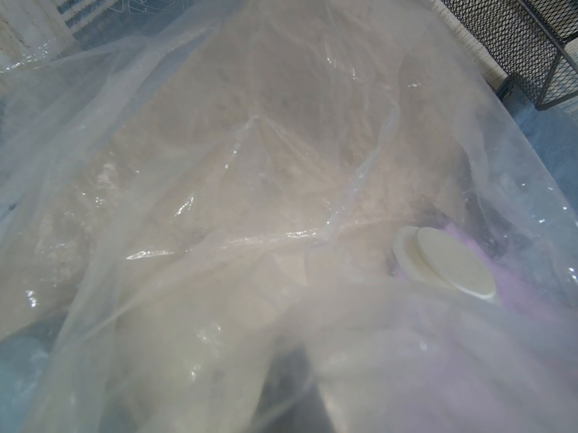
### Estimate how far from the lens the spot at <207, 114> is.
about 237 millimeters

### Estimate how far from the lens the spot at <57, 271> is.
about 207 millimeters

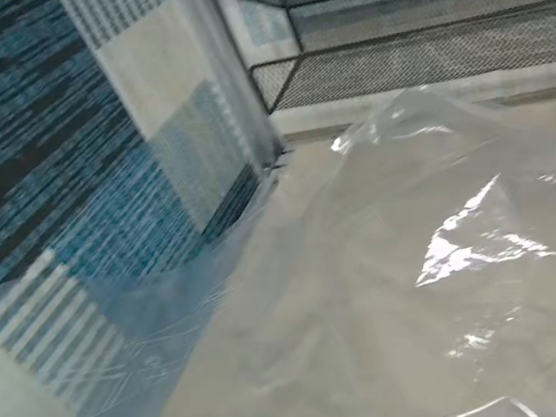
### Estimate how far from the lens the spot at <98, 34> is.
about 489 millimeters

### Estimate how far from the lens the spot at <91, 253> is.
about 455 millimeters

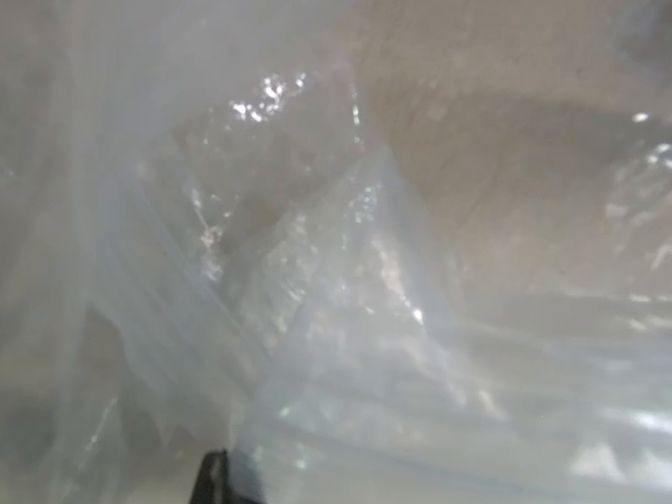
### Estimate how far from the lens the spot at <579, 68> is.
about 103 millimeters

### Estimate how far from the lens the spot at <358, 92> is.
about 93 millimeters

